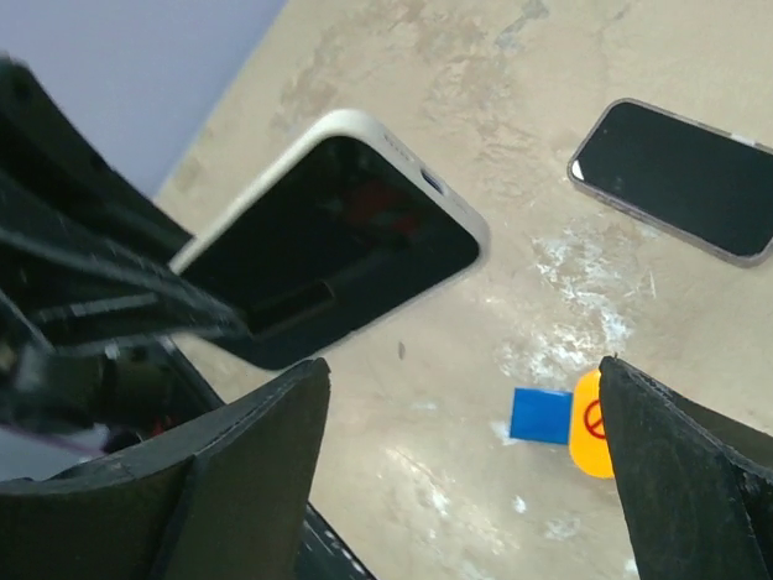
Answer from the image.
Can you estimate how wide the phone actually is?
0.07 m
